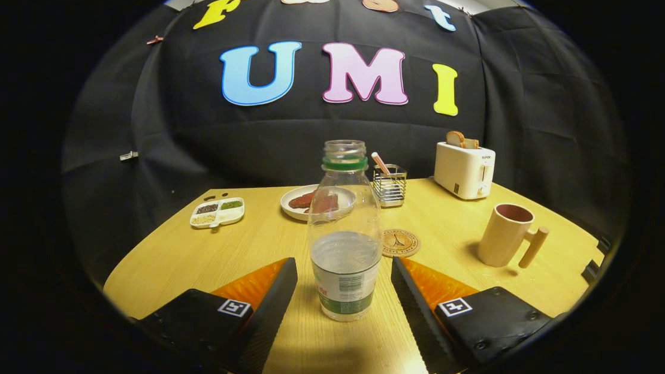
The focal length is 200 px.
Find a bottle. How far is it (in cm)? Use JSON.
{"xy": [344, 235], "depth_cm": 12.8}
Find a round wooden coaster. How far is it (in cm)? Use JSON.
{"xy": [400, 243], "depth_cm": 32.1}
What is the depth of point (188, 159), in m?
0.566
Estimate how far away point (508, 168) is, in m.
0.875
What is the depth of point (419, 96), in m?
0.726
